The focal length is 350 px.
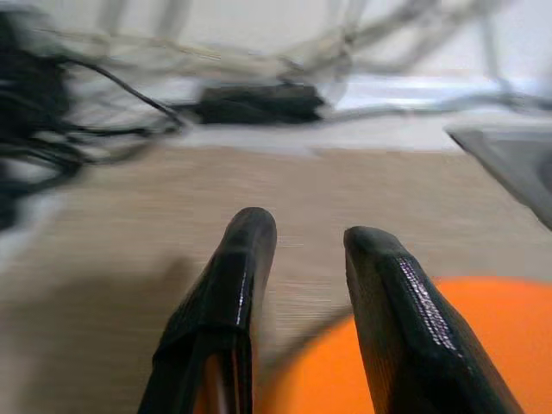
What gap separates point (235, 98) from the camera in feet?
1.25

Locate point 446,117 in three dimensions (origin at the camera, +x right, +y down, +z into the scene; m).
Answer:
(0.209, -0.110, 0.415)

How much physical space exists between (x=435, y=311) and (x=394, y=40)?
421 millimetres

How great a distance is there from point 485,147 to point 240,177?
25.3 centimetres

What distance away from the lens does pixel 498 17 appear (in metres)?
0.39

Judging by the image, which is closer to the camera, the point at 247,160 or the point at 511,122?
the point at 247,160

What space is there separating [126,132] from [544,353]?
34.0 cm

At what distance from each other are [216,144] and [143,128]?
0.07 metres

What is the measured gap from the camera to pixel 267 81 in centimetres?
40.6

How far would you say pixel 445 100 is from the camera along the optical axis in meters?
0.43

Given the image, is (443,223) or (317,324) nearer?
(317,324)

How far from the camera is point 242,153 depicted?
13.09 inches

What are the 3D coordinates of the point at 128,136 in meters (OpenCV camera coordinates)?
(-0.138, -0.068, 0.329)

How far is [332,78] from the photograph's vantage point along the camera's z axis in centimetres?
40.7

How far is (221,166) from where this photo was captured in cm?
31.1

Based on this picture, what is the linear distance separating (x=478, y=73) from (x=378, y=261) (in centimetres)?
46.2

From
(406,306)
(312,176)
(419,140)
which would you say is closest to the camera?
(406,306)

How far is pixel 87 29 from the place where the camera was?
0.40m

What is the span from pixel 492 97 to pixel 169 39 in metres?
0.41

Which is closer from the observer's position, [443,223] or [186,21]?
[443,223]

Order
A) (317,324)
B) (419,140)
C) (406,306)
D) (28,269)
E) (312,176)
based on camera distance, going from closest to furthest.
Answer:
(406,306) < (317,324) < (28,269) < (312,176) < (419,140)

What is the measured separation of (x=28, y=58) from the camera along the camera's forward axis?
34.7 centimetres

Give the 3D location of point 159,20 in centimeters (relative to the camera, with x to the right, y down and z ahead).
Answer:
(-13.0, -21.6, 39.5)
